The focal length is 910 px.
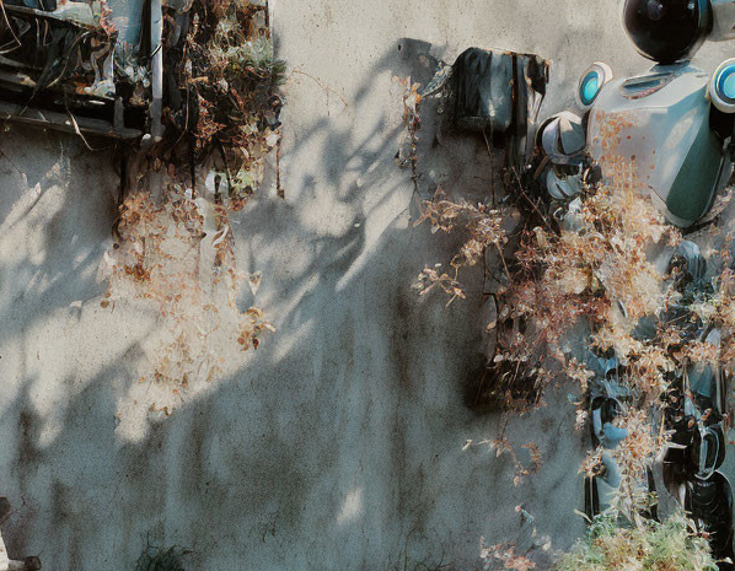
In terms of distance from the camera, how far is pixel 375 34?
14.4ft

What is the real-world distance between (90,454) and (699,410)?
9.93ft

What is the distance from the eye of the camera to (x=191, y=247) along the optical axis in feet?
12.5

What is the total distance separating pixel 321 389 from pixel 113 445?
1.02 m

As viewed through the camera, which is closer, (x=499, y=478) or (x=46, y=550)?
(x=46, y=550)

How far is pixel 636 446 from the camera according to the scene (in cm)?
434

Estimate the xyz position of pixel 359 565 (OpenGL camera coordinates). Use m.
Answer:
(-0.04, -1.33, -4.34)

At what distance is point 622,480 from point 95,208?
2825 millimetres

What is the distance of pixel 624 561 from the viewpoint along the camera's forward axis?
4.19 meters

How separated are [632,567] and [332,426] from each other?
1.47 metres

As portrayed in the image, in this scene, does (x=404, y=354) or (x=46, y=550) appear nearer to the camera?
(x=46, y=550)

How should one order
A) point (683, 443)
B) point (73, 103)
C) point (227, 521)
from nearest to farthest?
point (73, 103) < point (227, 521) < point (683, 443)

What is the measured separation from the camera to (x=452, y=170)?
4.70 m

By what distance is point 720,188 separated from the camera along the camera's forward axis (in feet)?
14.6

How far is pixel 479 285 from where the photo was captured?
189 inches

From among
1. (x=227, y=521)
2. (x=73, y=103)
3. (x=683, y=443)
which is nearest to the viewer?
(x=73, y=103)

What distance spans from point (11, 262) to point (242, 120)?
106cm

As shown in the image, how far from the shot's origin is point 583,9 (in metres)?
5.21

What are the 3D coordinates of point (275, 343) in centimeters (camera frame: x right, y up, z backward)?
(-41, -26, -410)

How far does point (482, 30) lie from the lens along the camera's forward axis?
15.7ft

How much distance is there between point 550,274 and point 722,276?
84 cm

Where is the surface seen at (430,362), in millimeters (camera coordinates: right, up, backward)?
(316, -389, -4602)
